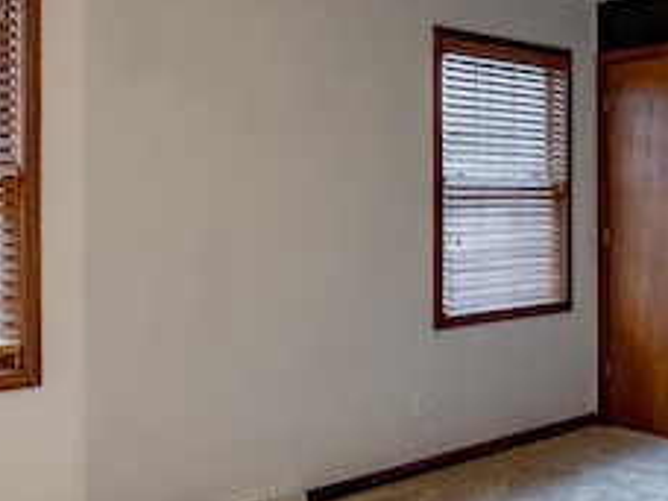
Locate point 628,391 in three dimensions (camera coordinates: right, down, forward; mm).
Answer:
(1623, 765, 4977)

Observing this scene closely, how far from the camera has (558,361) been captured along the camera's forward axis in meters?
4.92

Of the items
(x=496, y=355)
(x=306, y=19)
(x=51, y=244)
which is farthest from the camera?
(x=496, y=355)

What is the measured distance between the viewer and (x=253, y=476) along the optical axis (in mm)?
3808

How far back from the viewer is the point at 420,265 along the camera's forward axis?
433cm

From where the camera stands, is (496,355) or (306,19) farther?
(496,355)

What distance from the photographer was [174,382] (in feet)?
11.7

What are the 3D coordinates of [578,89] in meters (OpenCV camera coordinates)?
(1.37, -0.90, 4.97)

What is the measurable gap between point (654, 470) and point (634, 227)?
52.2 inches

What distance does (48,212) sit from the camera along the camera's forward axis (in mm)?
3225

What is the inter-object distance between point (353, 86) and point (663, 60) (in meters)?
1.81

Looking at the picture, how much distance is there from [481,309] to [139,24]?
7.23 feet

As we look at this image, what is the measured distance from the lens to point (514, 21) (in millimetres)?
4641

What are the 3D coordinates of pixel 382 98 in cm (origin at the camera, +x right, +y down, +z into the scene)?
(23, -70, 415)

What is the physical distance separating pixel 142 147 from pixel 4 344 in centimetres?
82

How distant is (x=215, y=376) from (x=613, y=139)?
2643 millimetres

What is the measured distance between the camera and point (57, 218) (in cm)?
325

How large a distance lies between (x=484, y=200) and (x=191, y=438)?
189cm

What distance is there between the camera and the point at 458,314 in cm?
450

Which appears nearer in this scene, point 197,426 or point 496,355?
point 197,426

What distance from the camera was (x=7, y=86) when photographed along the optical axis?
314 centimetres

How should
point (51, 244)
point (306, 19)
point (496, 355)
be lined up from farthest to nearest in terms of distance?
point (496, 355), point (306, 19), point (51, 244)
